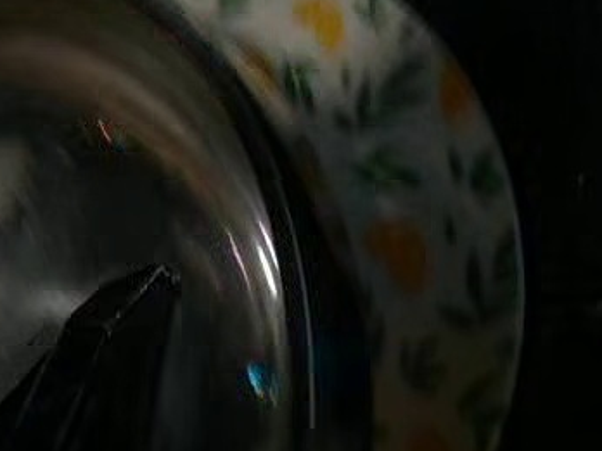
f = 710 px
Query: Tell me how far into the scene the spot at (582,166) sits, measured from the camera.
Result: The depth is 14 centimetres.
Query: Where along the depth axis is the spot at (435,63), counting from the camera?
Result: Its depth is about 15 centimetres.
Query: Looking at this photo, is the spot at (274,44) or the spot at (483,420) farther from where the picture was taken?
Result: The spot at (274,44).
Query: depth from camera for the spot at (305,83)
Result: Looks like 16 centimetres.
